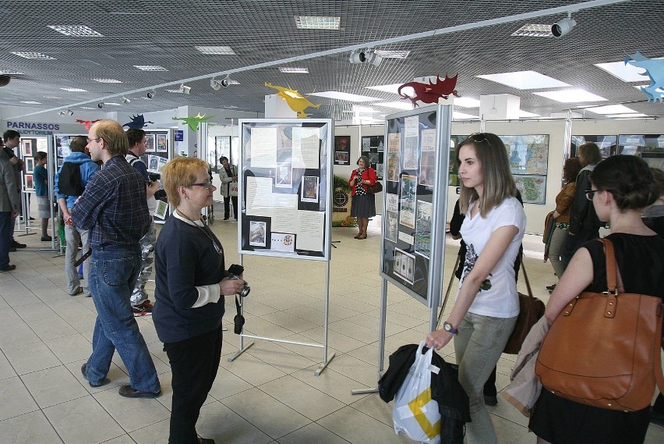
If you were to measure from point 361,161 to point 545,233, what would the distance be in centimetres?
438

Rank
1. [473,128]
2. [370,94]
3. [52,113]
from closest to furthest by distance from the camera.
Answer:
[473,128] < [370,94] < [52,113]

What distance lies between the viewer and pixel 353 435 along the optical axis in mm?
2613

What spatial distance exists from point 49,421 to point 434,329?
2201mm

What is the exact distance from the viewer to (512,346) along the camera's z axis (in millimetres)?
2066

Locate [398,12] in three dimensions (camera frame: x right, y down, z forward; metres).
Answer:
(0.74, -2.32, 5.27)

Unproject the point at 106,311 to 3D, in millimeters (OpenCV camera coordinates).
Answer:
(-1352, 537, 2859)

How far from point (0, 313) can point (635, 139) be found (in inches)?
330

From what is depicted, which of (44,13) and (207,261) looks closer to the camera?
(207,261)

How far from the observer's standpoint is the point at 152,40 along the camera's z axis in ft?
23.1

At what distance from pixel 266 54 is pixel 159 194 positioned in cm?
367

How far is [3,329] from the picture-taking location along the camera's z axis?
4.07 m

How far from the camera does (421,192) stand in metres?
2.44

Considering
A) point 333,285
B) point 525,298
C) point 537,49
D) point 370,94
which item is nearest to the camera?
point 525,298

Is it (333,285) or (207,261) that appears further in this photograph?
(333,285)

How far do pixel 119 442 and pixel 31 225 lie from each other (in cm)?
901

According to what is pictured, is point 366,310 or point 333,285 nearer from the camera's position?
point 366,310

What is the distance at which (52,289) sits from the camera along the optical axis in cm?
529

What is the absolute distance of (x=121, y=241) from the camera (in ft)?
9.29

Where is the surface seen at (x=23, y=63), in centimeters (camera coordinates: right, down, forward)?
(-592, -304, 917)

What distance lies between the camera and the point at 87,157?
15.3 ft

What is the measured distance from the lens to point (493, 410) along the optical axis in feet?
9.61

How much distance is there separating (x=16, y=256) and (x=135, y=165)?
3683 mm
